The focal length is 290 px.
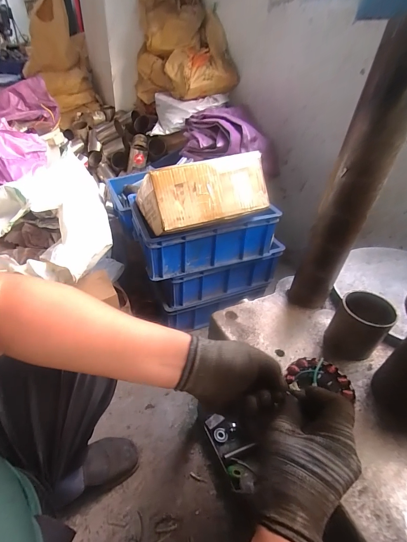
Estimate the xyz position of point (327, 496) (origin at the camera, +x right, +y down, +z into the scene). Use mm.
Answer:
(108, 206, 279)

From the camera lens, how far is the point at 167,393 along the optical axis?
0.845 m

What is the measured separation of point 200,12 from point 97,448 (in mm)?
1919

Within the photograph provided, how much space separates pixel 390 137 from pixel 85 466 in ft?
2.712

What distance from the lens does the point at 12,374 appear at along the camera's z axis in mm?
379

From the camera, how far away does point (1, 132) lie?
1.009m

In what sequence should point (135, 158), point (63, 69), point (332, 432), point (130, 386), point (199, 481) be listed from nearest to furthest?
point (332, 432), point (199, 481), point (130, 386), point (135, 158), point (63, 69)

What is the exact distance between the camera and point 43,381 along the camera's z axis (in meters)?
0.385

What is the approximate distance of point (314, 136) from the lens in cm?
122.2

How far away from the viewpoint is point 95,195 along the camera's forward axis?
3.695 feet

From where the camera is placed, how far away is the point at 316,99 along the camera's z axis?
1.160m

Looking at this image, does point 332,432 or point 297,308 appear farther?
point 297,308

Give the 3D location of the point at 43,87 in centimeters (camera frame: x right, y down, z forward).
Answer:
(-83.7, -94.5, 137.5)

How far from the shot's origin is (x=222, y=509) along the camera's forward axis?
67.0cm

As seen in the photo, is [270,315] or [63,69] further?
[63,69]

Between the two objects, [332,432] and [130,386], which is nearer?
[332,432]

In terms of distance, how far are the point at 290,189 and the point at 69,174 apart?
3.220ft

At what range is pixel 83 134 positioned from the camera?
5.047ft

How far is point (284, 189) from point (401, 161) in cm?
47.5

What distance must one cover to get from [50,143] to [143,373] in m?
1.369

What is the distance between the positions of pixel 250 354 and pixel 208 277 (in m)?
0.563

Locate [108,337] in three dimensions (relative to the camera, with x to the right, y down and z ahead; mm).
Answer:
(-114, 78, 318)

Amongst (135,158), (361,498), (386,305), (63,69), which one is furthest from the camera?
(63,69)
